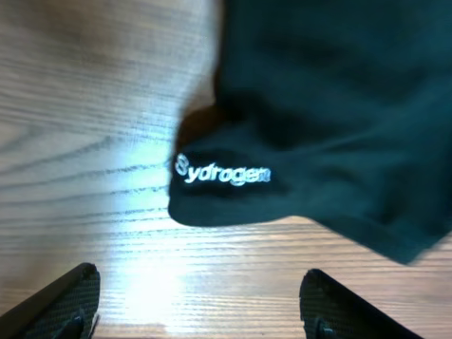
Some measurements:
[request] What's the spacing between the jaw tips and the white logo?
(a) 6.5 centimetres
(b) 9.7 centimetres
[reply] a
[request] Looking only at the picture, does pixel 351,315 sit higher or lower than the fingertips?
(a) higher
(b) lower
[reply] b
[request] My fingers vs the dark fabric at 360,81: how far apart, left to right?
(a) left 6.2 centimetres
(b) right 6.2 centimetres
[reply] b
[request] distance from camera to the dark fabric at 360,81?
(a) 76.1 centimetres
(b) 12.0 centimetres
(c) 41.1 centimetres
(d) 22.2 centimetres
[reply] b
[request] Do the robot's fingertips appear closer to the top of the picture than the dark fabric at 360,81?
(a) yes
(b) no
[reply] b
